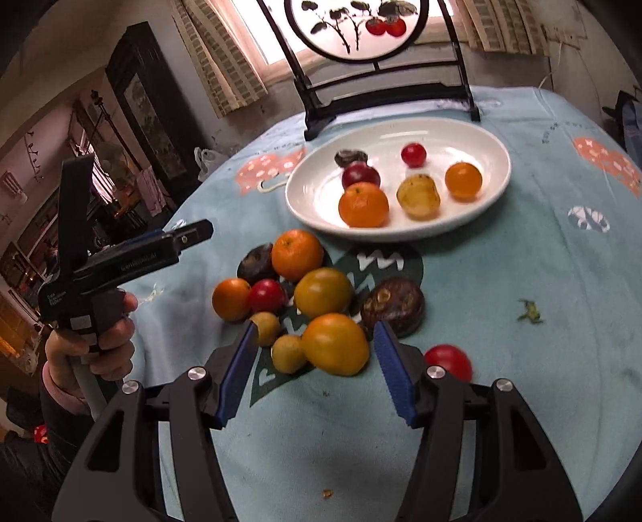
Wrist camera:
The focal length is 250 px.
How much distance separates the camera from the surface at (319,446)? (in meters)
0.12 meters from the camera.

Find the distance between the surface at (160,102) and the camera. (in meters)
Looks like 1.06 meters.

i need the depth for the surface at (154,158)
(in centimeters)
Its depth is about 148 centimeters.

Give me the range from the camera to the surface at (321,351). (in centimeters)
Around 14 centimeters.

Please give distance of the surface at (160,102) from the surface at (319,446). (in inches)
Roughly 69 inches.

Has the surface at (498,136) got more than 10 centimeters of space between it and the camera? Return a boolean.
True

